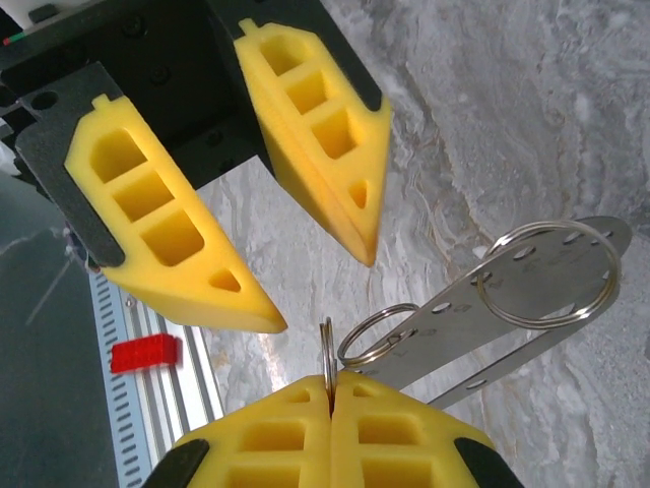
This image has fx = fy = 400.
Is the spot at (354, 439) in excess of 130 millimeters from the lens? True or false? False.
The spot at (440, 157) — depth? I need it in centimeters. 41.3 centimeters.
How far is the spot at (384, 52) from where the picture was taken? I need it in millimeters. 482 millimeters.
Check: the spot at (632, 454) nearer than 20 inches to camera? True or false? True.
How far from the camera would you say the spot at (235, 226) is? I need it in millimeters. 459 millimeters.
